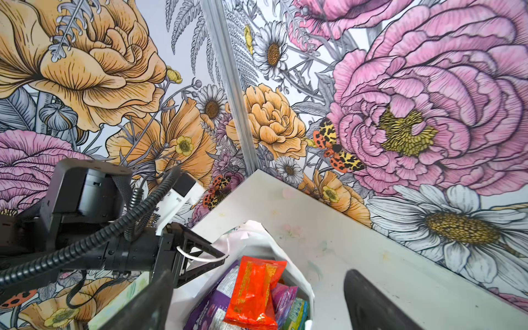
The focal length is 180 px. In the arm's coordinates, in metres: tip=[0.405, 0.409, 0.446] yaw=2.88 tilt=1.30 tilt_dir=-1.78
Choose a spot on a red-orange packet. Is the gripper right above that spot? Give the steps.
Red-orange packet: at (253, 288)
Going straight down, the gripper lands: below the image
Error right in the image ~ -0.044 m
Error up in the image ~ 0.068 m
Image right, in the arm's axes = (cos(yaw), sin(yaw)) = (cos(2.88), sin(2.88)) = (-0.966, 0.259)
Image up, in the arm's axes = (-sin(yaw), cos(yaw)) = (-0.259, -0.966)
Move = error right * image right + error up * image up = -0.044 * (-0.966, 0.259) + 0.068 * (-0.259, -0.966) = (0.025, -0.077) m
Target = tip + move = (0.405, 0.409) + (0.025, -0.077) = (0.430, 0.332) m
Distance to move = sqrt(0.025**2 + (-0.077)**2) = 0.081 m
Lined up (within 0.02 m)? 0.081 >= 0.02, so no
